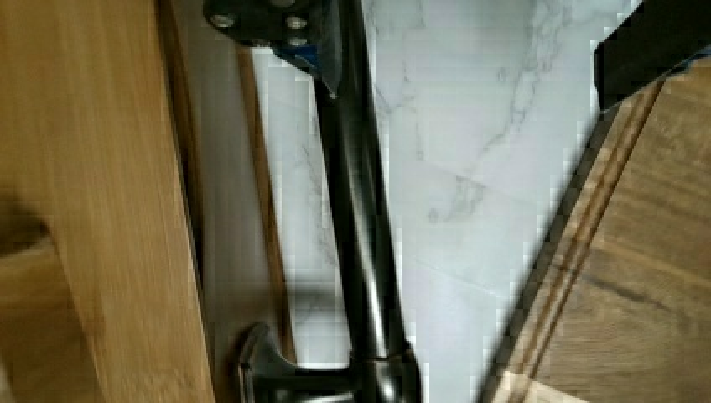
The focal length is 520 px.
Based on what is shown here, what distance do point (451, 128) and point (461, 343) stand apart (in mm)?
111

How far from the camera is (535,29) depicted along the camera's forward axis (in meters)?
0.260

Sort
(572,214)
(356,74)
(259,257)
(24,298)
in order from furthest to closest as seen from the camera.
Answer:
(572,214) → (259,257) → (356,74) → (24,298)

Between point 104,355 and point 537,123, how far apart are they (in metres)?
0.215

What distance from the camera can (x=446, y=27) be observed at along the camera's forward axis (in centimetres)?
26.2

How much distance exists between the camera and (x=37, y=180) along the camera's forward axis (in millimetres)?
140

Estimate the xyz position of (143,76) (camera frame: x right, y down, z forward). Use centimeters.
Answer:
(-5.9, -3.2, 13.9)

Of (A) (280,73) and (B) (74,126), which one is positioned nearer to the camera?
(B) (74,126)

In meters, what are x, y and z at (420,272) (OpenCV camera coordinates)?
(0.030, 0.040, 0.269)

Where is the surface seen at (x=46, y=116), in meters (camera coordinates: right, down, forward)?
(-0.085, -0.021, 0.139)

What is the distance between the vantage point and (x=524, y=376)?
25.5 cm

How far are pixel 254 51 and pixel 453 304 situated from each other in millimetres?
165

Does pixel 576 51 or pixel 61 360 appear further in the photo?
pixel 576 51

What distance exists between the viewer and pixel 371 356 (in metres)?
0.187

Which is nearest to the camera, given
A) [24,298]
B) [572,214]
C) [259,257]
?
[24,298]

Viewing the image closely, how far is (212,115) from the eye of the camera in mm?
184

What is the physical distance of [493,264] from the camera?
0.875ft

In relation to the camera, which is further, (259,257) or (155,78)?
(259,257)

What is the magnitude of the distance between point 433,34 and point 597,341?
0.565ft

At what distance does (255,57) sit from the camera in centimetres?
26.3

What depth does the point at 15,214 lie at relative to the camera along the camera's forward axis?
0.139m

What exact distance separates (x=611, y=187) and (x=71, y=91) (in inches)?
8.99

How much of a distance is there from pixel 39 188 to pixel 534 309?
213 mm
